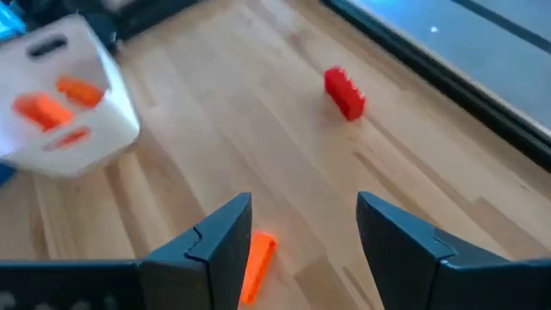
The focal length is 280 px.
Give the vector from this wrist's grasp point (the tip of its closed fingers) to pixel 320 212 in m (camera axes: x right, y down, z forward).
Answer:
(0.033, 0.043, 0.198)

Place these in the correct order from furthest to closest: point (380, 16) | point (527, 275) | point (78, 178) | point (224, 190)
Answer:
point (380, 16) > point (78, 178) > point (224, 190) > point (527, 275)

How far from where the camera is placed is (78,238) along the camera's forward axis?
1.078 ft

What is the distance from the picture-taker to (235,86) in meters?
0.410

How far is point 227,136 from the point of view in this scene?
0.369m

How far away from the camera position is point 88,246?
32.2 centimetres

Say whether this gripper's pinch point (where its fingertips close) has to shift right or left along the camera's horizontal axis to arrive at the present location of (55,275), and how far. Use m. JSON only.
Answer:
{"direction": "left", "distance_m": 0.040}

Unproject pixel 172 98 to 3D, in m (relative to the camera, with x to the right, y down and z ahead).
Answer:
(-0.160, -0.086, 0.414)

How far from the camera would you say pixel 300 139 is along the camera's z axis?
0.353 metres

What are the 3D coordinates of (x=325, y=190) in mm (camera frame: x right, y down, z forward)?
(51, 39, 318)

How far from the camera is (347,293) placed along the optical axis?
0.267 meters

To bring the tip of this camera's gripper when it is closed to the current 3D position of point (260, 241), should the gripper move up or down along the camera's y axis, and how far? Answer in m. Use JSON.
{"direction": "down", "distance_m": 0.064}

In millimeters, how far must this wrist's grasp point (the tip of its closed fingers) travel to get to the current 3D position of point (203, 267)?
59

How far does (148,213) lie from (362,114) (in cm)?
29.1

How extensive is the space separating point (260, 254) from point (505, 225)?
0.809 ft

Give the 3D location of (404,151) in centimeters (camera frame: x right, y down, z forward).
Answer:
(14.5, -0.5, 32.8)

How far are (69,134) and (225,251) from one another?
337mm

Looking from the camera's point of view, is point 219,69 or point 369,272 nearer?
point 369,272

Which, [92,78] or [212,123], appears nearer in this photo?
[212,123]

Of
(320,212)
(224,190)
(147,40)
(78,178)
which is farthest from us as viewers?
(147,40)

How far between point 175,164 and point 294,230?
0.176 meters

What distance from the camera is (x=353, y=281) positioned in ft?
0.890

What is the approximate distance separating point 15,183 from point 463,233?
557 mm

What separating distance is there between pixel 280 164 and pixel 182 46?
282mm

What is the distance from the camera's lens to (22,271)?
3.6 cm

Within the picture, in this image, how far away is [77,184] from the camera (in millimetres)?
364
